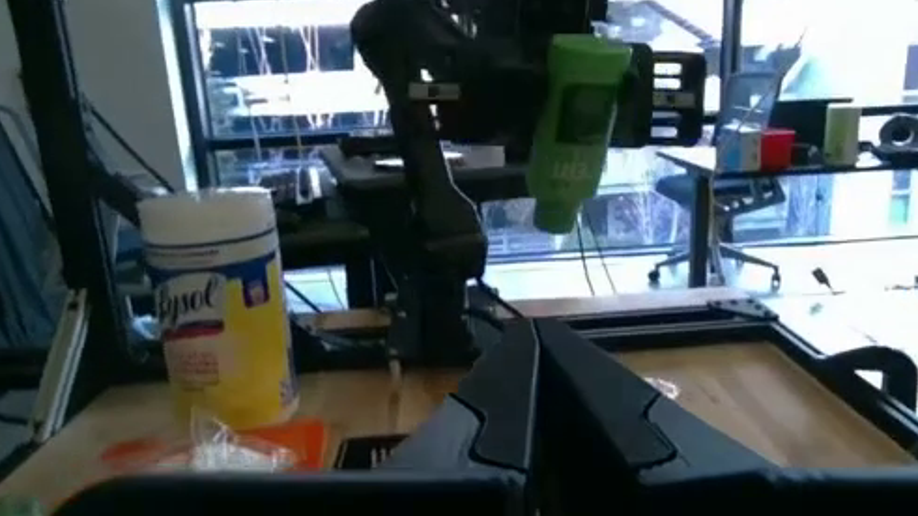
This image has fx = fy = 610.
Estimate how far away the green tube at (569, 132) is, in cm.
29.9
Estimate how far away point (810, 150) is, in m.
2.332
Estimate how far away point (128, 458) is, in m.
0.398
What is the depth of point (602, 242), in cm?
365.1
